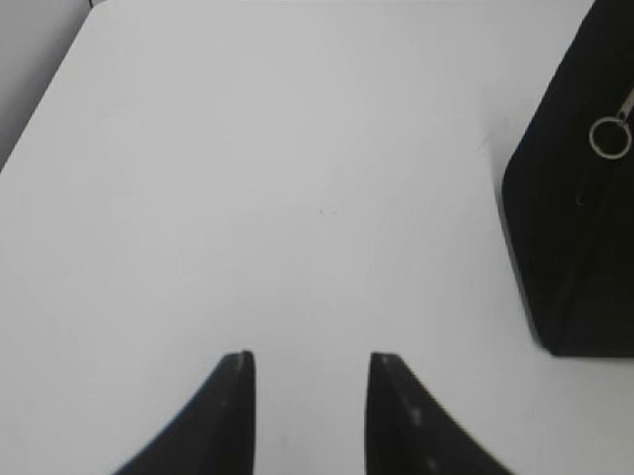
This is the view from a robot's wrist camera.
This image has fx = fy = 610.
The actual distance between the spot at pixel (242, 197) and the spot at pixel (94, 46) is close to 24.6 centimeters.
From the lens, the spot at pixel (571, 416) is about 30.9 centimeters away.
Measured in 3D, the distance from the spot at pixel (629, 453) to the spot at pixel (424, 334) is 11.1 centimeters.
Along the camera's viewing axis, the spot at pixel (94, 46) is 54.3 centimeters out.
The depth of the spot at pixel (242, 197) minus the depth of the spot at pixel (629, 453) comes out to 11.4 centimeters.
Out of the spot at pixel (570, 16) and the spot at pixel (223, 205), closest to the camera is the spot at pixel (223, 205).
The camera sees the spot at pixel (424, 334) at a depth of 33.9 centimeters.
